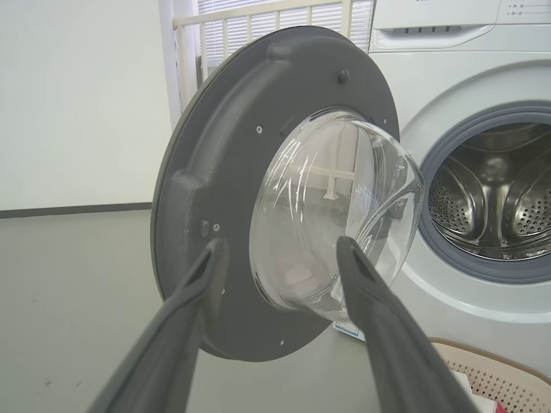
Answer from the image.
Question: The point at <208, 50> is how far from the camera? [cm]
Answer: 201.6 cm.

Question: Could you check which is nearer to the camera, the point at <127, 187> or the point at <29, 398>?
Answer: The point at <29, 398>.

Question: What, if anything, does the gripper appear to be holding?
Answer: Nothing; it appears empty.

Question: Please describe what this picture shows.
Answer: The picture shows a white front-loading washing machine with its round grey-rimmed glass door open, seen past two gripper fingers, with a cream perforated basket at the lower right.

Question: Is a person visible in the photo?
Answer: No, there is no person visible in the photo.

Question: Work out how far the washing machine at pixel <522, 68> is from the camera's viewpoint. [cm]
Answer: 45.1 cm.

